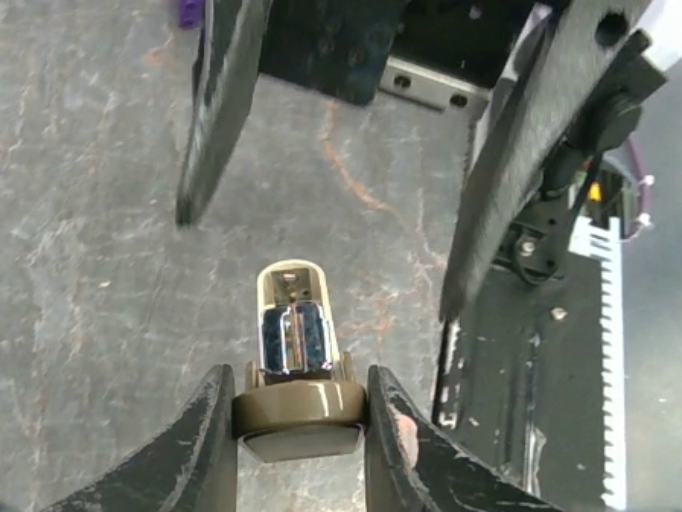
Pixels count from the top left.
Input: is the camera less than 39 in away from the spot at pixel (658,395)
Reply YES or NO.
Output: YES
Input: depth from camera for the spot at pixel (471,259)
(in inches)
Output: 6.7 in
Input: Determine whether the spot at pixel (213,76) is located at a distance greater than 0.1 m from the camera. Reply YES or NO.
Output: YES
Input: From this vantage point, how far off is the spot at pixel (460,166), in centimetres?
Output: 54.3 cm
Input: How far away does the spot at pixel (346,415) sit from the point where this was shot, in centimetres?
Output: 12.0 cm
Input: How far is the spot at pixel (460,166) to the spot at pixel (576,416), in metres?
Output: 0.215 m
